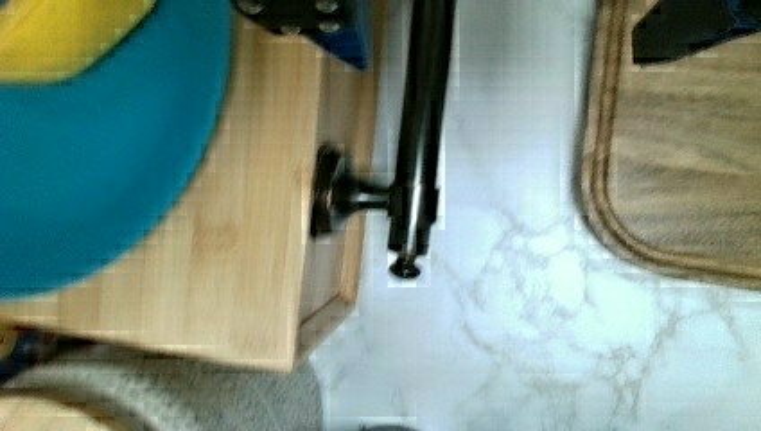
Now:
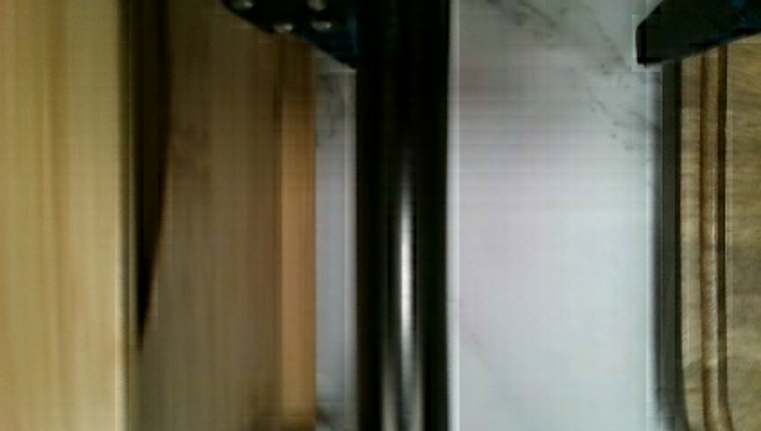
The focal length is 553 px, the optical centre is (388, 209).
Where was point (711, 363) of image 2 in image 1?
[600, 158]
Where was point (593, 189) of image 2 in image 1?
[548, 56]
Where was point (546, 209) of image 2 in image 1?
[519, 66]
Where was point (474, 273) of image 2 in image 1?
[472, 103]
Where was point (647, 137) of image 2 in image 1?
[583, 26]
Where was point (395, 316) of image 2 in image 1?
[425, 70]
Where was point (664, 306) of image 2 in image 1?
[580, 127]
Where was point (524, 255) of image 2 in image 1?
[503, 94]
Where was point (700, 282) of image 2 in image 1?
[599, 109]
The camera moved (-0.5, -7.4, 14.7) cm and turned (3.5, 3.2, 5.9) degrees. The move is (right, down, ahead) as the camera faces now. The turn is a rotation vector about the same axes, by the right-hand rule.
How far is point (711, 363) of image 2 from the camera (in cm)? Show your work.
In image 1: (600, 158)
Lens distortion: small
With the camera's turn undone = (600, 158) rotated by (-3.5, -3.2, -5.9) degrees = (560, 173)
Disparity in y = 173 - 363 = -190 px
Pixels from centre = 173 - 209 = -36 px
Depth = (focal length * move down - pixels from centre * move ahead) / disparity = (553 * (-7.4) - (-36) * 14.7) / (-190) = (-4092.2 - (-529.2)) / (-190) = -3563 / (-190) = 18.8 cm
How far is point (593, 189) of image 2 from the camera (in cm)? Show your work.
In image 1: (548, 56)
Lens distortion: small
With the camera's turn undone = (548, 56) rotated by (-3.5, -3.2, -5.9) degrees = (499, 80)
Disparity in y = 80 - 189 = -109 px
Pixels from centre = 80 - 209 = -129 px
Depth = (focal length * move down - pixels from centre * move ahead) / disparity = (553 * (-7.4) - (-129) * 14.7) / (-109) = (-4092.2 - (-1896.3)) / (-109) = -2195.9 / (-109) = 20.1 cm
